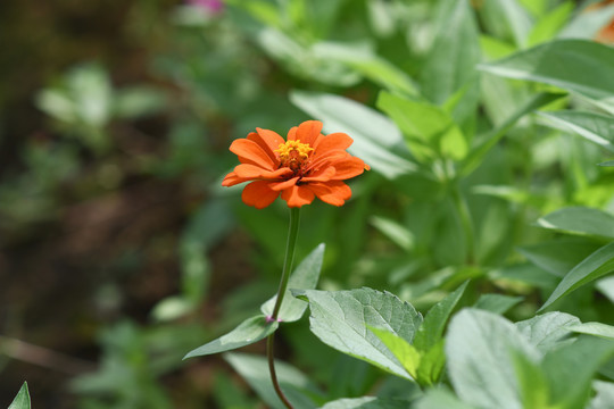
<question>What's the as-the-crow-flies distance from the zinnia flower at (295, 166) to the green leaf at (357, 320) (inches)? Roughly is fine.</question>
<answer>About 2 in.</answer>
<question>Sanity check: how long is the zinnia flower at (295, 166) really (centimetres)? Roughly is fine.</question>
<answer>Around 5 cm, longest side.</answer>
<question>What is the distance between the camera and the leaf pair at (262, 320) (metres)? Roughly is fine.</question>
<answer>Approximately 0.32 m.</answer>
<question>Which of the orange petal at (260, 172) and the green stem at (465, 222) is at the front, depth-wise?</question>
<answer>The orange petal sits closer.</answer>
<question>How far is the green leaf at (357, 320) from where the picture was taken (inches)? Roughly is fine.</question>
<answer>Maybe 12 in.</answer>
